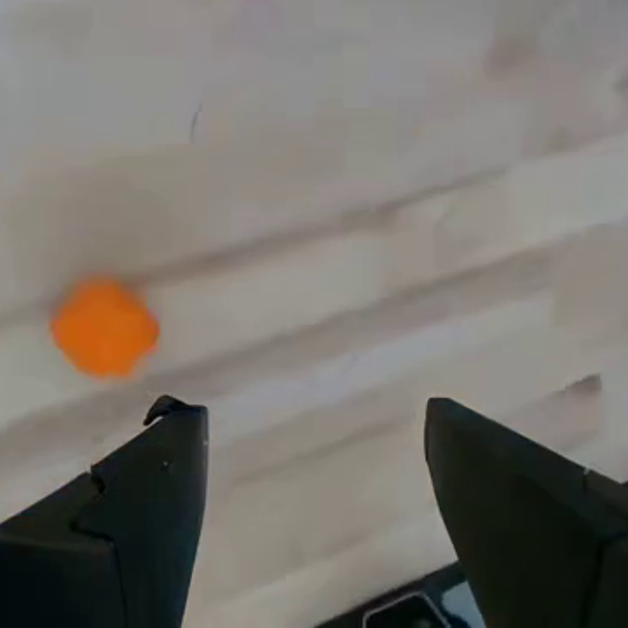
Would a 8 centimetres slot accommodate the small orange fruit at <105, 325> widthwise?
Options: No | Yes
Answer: Yes
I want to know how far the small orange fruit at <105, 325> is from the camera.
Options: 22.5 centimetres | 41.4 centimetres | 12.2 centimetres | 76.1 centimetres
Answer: 22.5 centimetres
